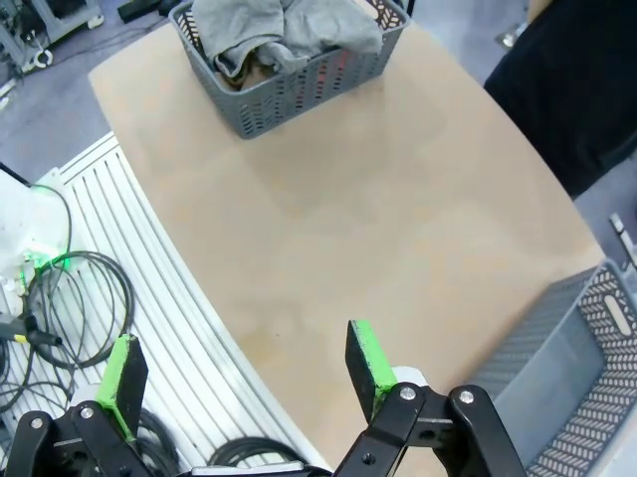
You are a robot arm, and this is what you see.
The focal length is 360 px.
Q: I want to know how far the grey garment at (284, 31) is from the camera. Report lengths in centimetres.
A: 39.1 centimetres
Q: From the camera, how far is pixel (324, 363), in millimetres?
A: 453 millimetres
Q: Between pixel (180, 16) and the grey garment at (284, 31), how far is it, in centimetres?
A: 19.4 centimetres
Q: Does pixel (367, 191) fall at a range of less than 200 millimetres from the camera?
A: No
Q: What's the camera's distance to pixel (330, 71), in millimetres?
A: 462 millimetres
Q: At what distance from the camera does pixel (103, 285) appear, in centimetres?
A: 58.2 centimetres
